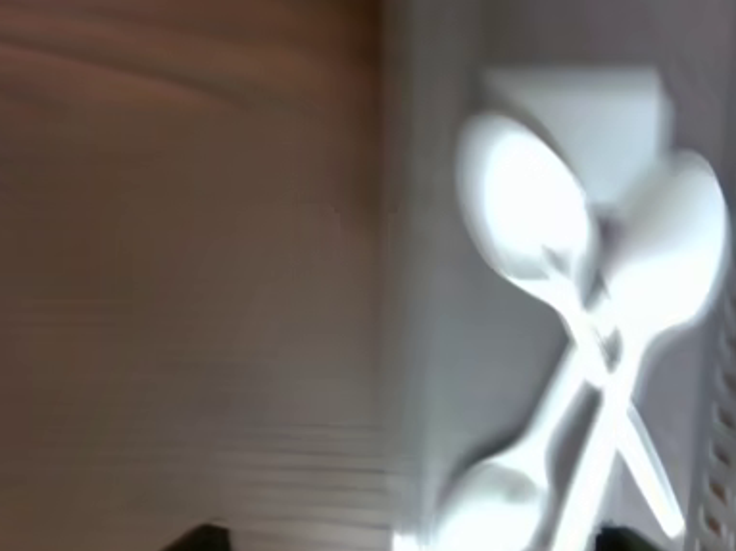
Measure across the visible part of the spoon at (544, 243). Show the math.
Actual size ≈ 3.8 cm
Opposite edges: (504, 276), (586, 210)
Apparent size = √((586 - 504)² + (276 - 210)²) = 105 px
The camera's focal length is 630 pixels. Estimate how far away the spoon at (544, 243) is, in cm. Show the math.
Distance = focal length × actual size / apparent size = 630 × 3.8 / 105 = 22.8 cm
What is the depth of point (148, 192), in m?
0.220
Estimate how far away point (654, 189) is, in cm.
22.2
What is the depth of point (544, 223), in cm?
22.4
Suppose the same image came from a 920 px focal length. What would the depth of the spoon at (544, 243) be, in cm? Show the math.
Distance = focal length × actual size / apparent size = 920 × 3.8 / 105 = 33.3 cm
